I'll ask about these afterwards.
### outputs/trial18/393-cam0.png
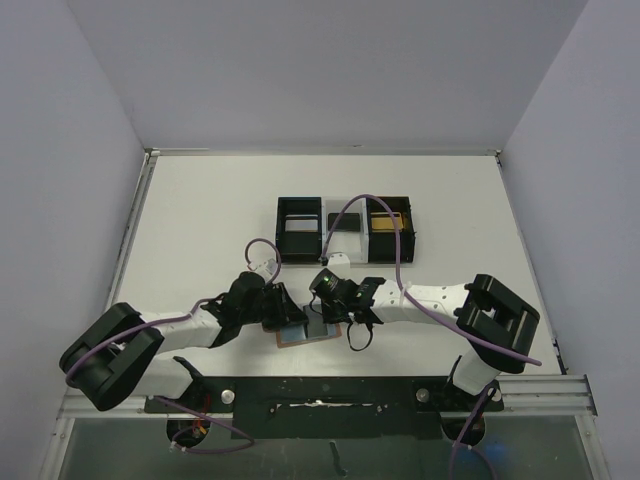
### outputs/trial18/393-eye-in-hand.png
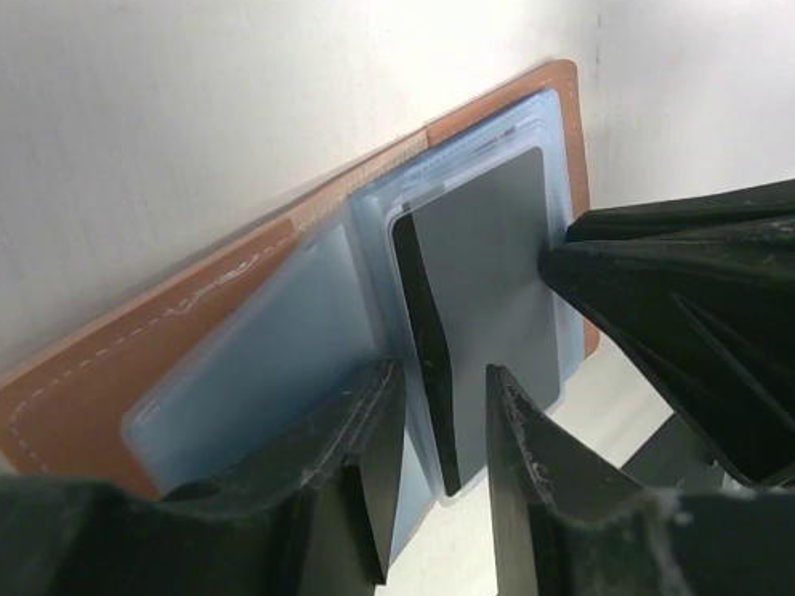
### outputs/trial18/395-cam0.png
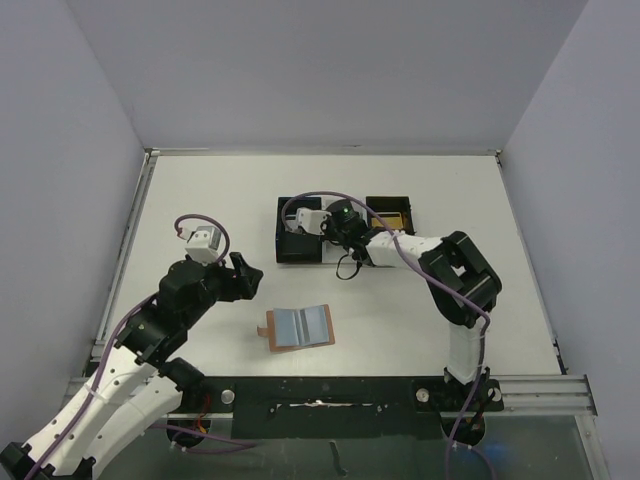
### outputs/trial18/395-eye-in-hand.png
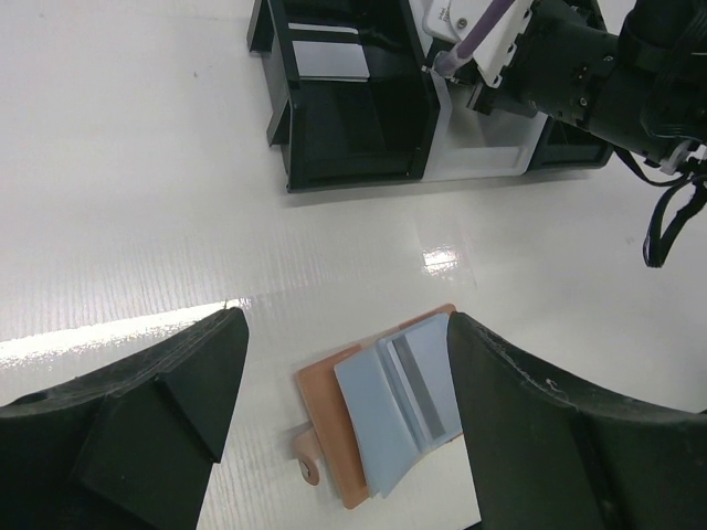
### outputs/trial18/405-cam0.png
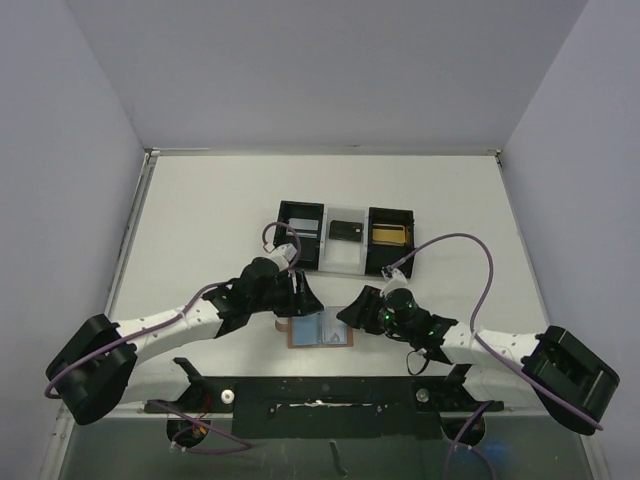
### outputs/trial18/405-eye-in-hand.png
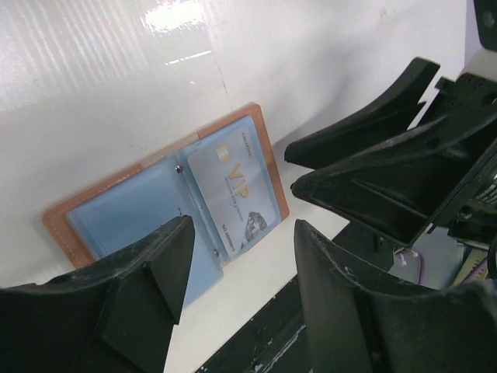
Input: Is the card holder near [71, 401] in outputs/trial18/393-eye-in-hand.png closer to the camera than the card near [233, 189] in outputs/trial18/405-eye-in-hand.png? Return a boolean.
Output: True
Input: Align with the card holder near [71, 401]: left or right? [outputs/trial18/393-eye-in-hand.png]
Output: left
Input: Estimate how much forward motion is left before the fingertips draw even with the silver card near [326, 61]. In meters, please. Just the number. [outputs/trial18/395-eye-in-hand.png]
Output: 0.311
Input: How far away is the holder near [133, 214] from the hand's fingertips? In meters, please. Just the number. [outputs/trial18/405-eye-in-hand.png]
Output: 0.071
